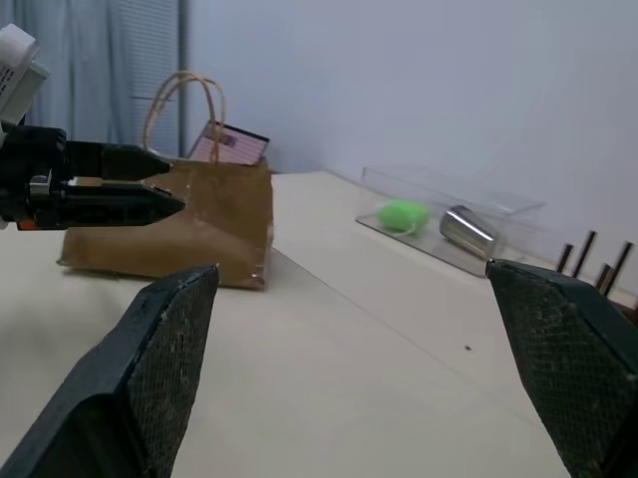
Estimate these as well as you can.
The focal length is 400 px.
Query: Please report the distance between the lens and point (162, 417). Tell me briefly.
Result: About 2.7 inches from the camera.
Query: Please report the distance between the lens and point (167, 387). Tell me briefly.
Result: About 2.7 inches from the camera.
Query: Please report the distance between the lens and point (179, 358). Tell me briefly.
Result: About 3.0 inches from the camera.
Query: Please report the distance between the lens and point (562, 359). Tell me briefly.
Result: About 2.8 inches from the camera.
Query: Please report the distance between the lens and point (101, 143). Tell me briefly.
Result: About 11.0 inches from the camera.
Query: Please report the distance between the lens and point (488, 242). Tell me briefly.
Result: About 22.6 inches from the camera.
